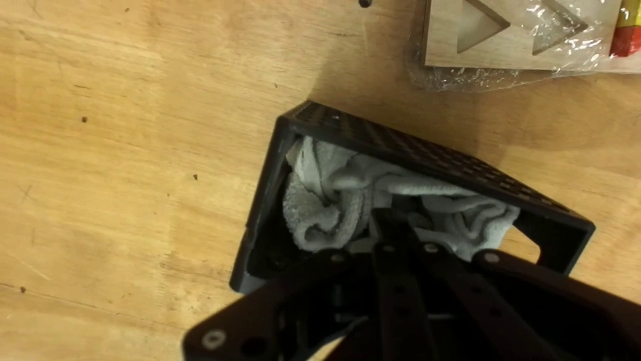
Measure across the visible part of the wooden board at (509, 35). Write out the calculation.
Physical span ≈ 11.6 cm
Edge pixels: (424, 35), (612, 35)
Apparent span = 612 − 424 = 188 px
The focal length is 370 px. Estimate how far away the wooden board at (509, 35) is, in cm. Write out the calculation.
Depth = focal length × physical span / apparent span = 370 × 11.6 / 188 = 22.8 cm
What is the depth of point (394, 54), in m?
0.256
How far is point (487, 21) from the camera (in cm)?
23.7
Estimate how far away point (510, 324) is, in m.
0.083
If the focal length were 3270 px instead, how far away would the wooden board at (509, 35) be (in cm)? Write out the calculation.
Depth = focal length × physical span / apparent span = 3270 × 11.6 / 188 = 201.8 cm
